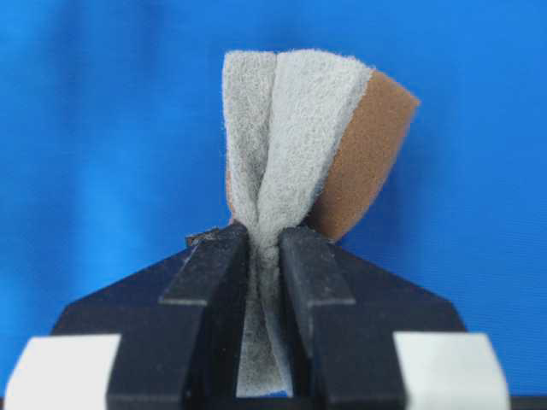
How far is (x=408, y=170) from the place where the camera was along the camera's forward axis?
0.612ft

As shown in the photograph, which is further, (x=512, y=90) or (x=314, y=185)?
(x=512, y=90)

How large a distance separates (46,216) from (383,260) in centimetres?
11.3

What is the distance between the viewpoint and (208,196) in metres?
0.19

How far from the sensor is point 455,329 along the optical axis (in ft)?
0.25

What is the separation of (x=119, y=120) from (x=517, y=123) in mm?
136

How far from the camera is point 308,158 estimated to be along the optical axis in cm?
15.2

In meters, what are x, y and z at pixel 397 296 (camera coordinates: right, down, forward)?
(0.020, 0.013, 0.086)

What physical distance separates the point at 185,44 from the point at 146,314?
5.45 inches

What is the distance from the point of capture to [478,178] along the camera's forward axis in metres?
0.19

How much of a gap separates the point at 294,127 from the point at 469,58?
3.14 inches

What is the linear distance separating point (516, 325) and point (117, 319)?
14.6 cm

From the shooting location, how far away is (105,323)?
0.249ft

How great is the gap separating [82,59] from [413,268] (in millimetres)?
134

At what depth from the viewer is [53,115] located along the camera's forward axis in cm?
19.1

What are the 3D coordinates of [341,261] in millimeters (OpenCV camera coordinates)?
(13, 9, 105)

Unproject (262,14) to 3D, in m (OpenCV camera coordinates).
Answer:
(-0.003, -0.070, 0.196)

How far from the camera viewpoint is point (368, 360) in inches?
2.75

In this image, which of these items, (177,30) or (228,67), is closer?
(228,67)

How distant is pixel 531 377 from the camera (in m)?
0.18
